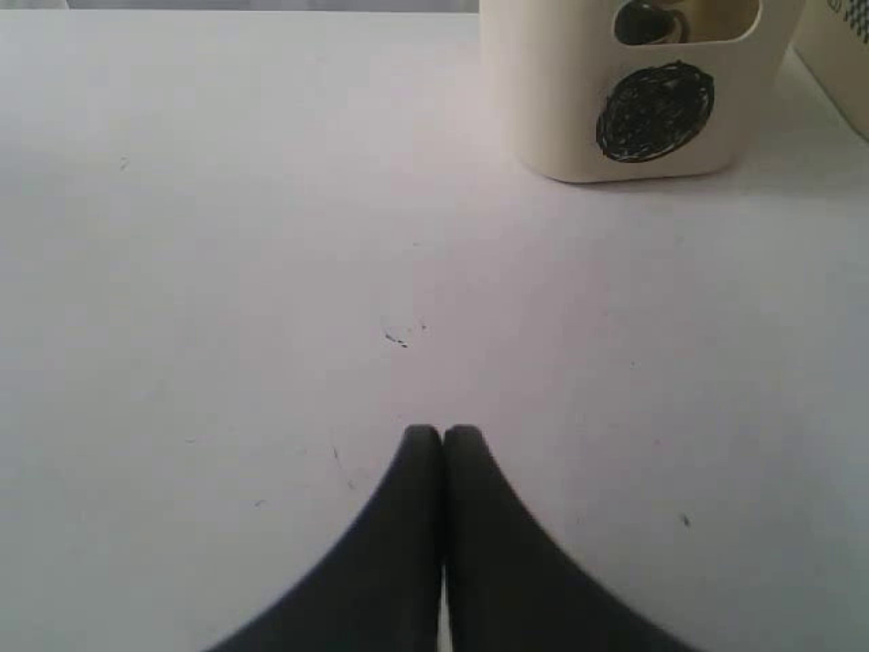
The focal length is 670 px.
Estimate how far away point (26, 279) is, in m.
0.370
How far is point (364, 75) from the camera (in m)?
0.561
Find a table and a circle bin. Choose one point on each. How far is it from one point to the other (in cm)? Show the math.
Table: pixel (204, 273), depth: about 37.3 cm
Circle bin: pixel (638, 97), depth: about 38.2 cm
Difference across the image: about 26.4 cm
Depth difference = 38.2 - 37.3 = 0.9 cm
Straight-line distance = sqrt(difference across the image^2 + depth difference^2) = sqrt(26.4^2 + 0.9^2) = 26.4 cm
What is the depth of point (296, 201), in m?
0.425
